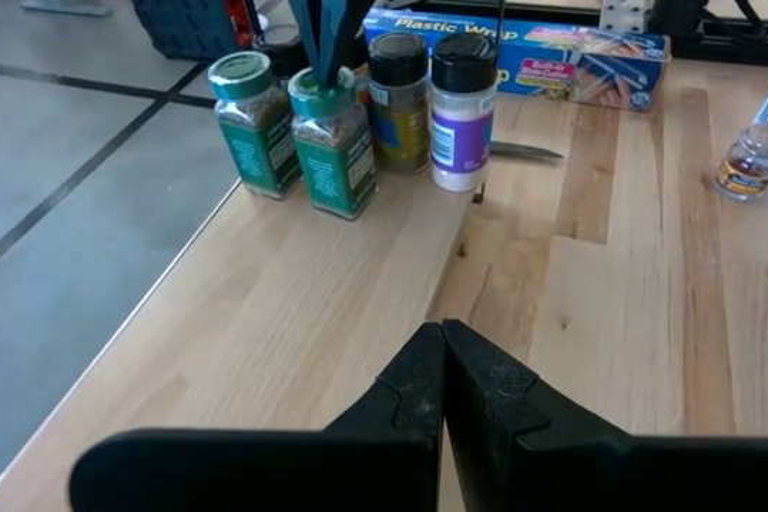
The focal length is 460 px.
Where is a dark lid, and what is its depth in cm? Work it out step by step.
Position in the image: (465, 56)
Edges: (432, 62), (495, 62)
Size in the image = 495 − 432 = 63 px
Real size ≈ 4.1 cm
Depth = focal length × real size / size in the image = 460 × 4.1 / 63 = 29.9 cm
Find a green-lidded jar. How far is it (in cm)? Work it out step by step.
Position in the image: (252, 109)
Edges: (232, 55), (286, 195)
Size in the image = √((286 − 232)² + (195 − 55)²) = 150 px
Real size ≈ 10.9 cm
Depth = focal length × real size / size in the image = 460 × 10.9 / 150 = 33.4 cm
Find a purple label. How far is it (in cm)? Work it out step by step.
Position in the image: (462, 137)
Edges: (433, 141), (489, 141)
Size in the image = 489 − 433 = 56 px
Real size ≈ 4.1 cm
Depth = focal length × real size / size in the image = 460 × 4.1 / 56 = 33.7 cm
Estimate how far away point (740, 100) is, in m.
0.492
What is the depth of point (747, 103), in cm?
48.9
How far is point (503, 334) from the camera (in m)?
0.342
